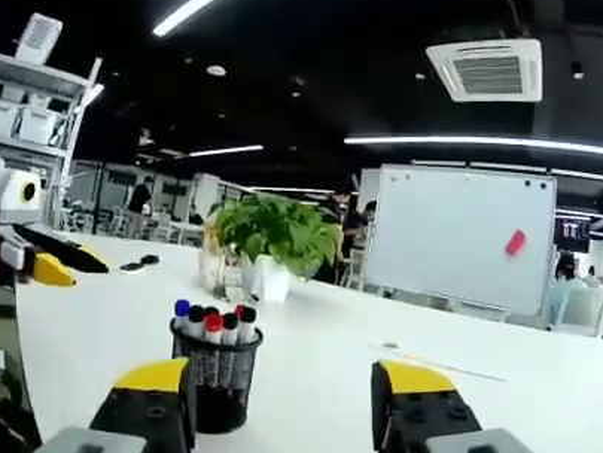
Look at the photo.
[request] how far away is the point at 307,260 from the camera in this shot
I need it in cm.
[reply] 85.1 centimeters
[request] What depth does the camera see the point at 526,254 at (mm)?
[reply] 1096 millimeters
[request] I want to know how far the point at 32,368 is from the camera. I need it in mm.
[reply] 219 millimeters
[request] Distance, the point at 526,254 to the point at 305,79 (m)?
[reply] 2.926 meters
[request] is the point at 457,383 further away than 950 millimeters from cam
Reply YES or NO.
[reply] NO
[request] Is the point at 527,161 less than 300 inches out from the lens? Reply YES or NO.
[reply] YES
